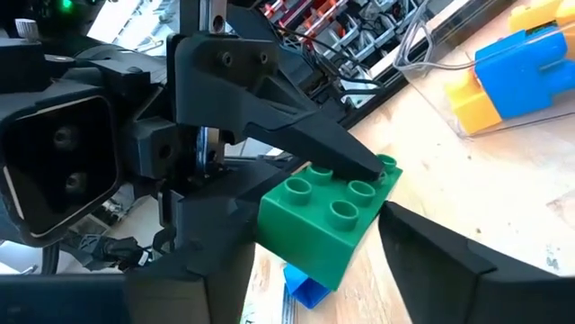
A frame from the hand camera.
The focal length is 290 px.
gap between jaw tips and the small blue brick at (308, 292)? 0.213 m, roughly.
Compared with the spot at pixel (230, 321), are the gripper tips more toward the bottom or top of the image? The gripper tips are closer to the top edge than the spot at pixel (230, 321).
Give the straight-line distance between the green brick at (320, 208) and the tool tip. Looks like 0.019 m.
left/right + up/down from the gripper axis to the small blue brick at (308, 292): You'd move 0.009 m to the right and 0.168 m down.
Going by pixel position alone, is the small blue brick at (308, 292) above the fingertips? No.
